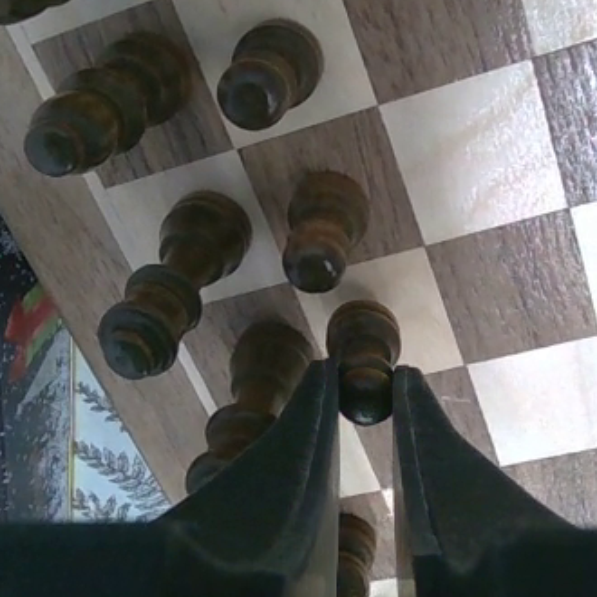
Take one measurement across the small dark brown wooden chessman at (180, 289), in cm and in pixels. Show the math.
Real size ≈ 1.1 cm
Edge pixels: (143, 266), (201, 303)
Apparent size = sqrt((201 - 143)^2 + (303 - 266)^2) = 69 px
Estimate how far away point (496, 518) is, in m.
0.077
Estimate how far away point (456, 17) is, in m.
0.138
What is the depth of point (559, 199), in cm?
15.2
